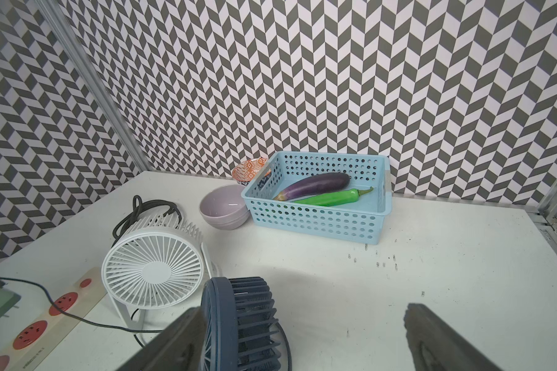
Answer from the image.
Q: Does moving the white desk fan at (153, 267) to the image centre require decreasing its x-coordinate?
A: no
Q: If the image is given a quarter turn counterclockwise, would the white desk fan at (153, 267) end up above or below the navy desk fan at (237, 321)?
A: below
